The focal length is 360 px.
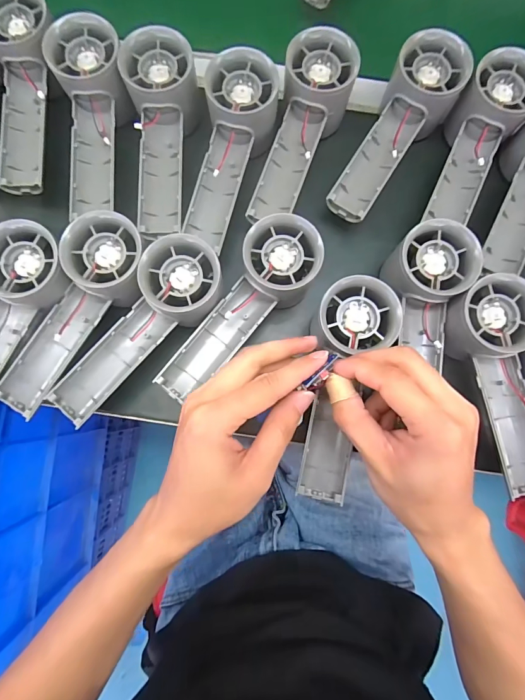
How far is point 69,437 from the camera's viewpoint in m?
0.593

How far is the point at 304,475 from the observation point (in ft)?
0.865

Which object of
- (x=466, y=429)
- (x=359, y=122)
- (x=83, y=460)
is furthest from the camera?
(x=83, y=460)

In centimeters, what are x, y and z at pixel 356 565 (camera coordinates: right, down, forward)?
(10.1, 23.0, 38.9)

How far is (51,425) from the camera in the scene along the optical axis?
0.527 meters

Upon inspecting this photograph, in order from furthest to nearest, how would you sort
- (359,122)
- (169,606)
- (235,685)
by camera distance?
(169,606) → (359,122) → (235,685)

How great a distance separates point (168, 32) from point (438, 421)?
13.30 inches

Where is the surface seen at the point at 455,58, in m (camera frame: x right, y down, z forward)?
(0.153, -0.231, 0.289)

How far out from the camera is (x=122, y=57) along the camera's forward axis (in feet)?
0.918

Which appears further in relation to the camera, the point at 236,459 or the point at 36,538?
the point at 36,538

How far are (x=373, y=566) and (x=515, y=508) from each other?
0.802 meters

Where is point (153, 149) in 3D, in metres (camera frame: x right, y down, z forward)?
(-0.090, -0.166, 0.301)

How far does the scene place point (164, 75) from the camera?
0.289m

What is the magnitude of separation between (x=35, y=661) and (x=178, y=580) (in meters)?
0.177

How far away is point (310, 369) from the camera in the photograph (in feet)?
0.747

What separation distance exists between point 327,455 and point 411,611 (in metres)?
0.245

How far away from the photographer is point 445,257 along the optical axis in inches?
10.75

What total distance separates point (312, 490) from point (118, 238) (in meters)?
0.231

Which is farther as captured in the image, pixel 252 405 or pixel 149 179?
pixel 149 179

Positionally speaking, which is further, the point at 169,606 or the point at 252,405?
the point at 169,606

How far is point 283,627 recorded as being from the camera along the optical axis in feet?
1.057

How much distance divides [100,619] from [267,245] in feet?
0.919

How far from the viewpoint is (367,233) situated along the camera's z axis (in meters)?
0.329
